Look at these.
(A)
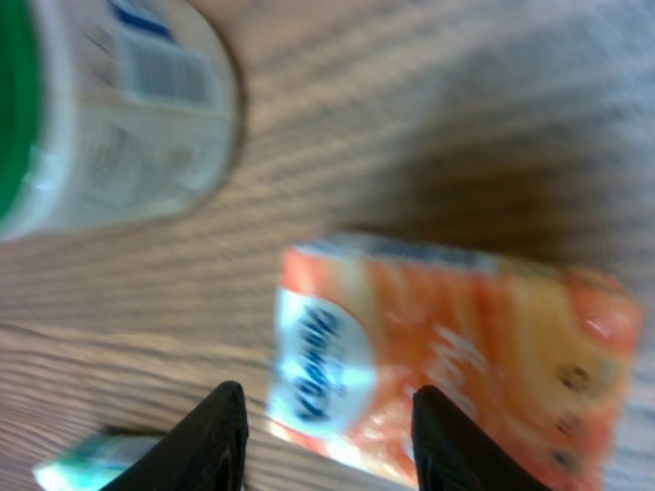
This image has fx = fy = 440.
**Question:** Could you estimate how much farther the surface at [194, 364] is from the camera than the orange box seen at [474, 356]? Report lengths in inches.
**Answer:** 2.8

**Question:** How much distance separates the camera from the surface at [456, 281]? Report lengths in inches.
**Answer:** 3.6

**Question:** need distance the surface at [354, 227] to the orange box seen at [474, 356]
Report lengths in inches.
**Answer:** 2.0

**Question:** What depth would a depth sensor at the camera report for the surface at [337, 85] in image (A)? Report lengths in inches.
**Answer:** 4.7

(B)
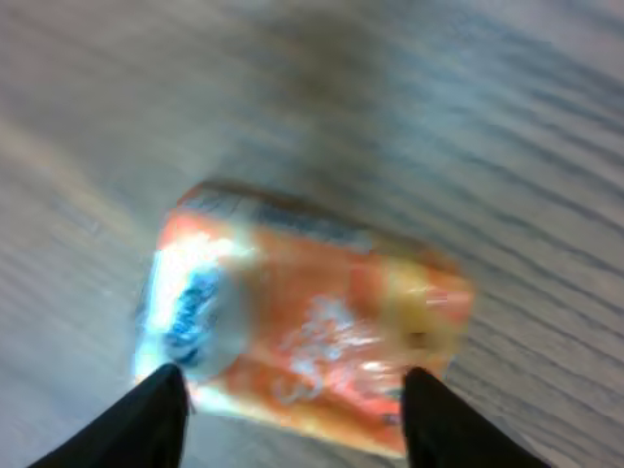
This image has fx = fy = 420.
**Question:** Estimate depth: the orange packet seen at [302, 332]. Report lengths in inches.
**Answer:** 4.0

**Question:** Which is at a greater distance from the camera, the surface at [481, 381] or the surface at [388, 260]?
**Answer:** surface at [481, 381]

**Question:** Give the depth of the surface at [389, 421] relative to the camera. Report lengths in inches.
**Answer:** 4.2

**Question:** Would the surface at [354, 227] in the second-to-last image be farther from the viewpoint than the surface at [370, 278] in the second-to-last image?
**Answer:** Yes

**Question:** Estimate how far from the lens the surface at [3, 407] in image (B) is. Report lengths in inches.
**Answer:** 5.6

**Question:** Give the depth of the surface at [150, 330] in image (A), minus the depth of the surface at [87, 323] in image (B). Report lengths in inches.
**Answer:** 1.4

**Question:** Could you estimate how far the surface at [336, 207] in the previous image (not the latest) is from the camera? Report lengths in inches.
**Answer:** 5.0

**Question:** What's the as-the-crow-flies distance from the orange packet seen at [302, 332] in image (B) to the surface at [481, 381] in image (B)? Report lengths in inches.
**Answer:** 2.6

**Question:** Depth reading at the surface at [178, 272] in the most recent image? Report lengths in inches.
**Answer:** 3.9

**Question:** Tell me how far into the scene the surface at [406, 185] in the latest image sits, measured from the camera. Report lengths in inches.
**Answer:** 4.6

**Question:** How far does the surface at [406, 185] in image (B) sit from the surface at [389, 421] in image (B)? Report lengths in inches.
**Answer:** 2.4

